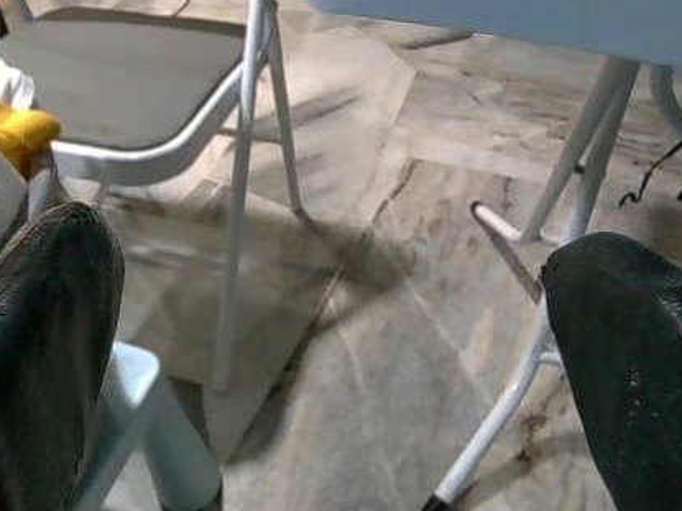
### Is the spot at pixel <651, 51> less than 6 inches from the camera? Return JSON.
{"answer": false}

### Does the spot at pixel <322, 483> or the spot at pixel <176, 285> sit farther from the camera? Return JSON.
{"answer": "spot at pixel <176, 285>"}

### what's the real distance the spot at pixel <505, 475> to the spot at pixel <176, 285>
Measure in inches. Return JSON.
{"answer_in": 23.7}

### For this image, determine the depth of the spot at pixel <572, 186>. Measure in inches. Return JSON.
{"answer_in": 49.9}

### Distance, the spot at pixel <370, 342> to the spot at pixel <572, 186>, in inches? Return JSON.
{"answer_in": 20.2}

